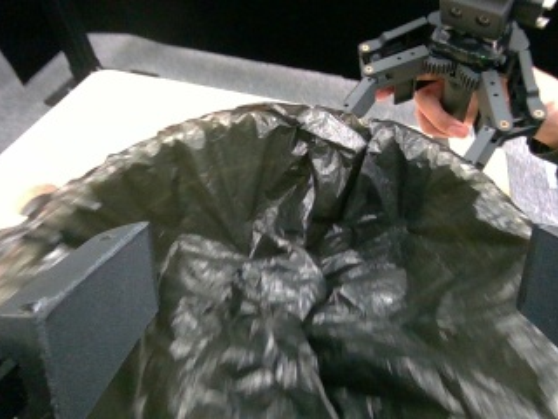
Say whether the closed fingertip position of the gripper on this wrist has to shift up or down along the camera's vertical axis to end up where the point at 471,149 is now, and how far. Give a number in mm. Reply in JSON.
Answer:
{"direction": "up", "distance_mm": 40}

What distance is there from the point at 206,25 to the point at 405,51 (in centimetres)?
129.2

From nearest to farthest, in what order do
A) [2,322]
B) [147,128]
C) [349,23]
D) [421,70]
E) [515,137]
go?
[2,322] < [515,137] < [421,70] < [147,128] < [349,23]

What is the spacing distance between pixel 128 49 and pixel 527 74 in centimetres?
174.3

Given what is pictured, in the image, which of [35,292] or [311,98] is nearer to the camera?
[35,292]

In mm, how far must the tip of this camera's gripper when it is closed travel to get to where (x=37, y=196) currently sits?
427

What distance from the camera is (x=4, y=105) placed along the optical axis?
1.588 m

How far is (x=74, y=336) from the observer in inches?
2.50

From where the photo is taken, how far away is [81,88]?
1.834ft

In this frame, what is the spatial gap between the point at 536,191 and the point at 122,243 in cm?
145.7

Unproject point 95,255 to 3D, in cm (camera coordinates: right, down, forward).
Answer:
(-3.5, 0.9, 7.4)

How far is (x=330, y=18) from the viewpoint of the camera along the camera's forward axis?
4.041 ft

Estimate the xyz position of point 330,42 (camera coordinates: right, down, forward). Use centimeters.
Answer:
(17.9, -57.7, 129.8)

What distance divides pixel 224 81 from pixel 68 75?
28.21 inches

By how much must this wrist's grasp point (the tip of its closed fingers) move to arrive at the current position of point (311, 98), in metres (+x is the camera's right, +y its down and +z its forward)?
(0.107, -0.424, 1.327)

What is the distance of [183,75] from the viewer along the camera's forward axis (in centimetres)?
154.5

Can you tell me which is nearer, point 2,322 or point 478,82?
point 2,322

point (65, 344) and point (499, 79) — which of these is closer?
point (65, 344)

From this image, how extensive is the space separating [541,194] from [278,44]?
1.049m

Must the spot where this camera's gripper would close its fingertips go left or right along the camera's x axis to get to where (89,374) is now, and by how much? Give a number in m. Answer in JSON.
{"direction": "left", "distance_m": 0.050}

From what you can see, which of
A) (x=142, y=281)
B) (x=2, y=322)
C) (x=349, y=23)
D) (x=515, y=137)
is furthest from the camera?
(x=349, y=23)

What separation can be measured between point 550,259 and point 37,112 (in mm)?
1836

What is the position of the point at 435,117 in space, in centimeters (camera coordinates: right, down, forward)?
(13.7, -8.0, 32.2)

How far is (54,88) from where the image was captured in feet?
5.437

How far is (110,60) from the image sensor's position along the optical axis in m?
1.610

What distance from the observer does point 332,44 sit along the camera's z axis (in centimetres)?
130.5

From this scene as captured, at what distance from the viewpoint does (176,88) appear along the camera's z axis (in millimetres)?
556
